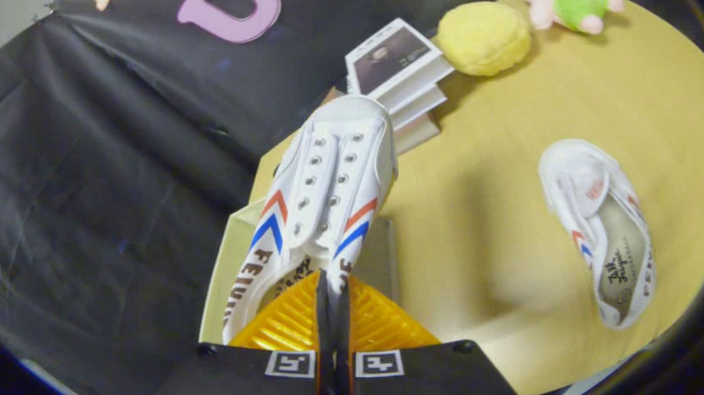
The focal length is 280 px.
Is the storage box near (228, 258) farther from the camera than point (174, 230)? Return a boolean.
false
Are the camera and the yellow plush ball near (485, 38) separated by more than 20 cm? Return a boolean.
true
If I drew a straight line from the yellow plush ball near (485, 38) to the yellow table near (511, 258), how long would it be (cm)? Just the number.
36.5
Straight-line distance, the storage box near (228, 258) to point (96, 159) (cm)? Just the number.
74.9
What is the distance between the camera and the yellow table near (511, 258) (cm)? Just the number.
26.9
From where this photo was taken, how far away is point (554, 176) (cm)? Just the number.
23.1
Which is closest to the camera between point (466, 329) and point (480, 188)?
point (466, 329)
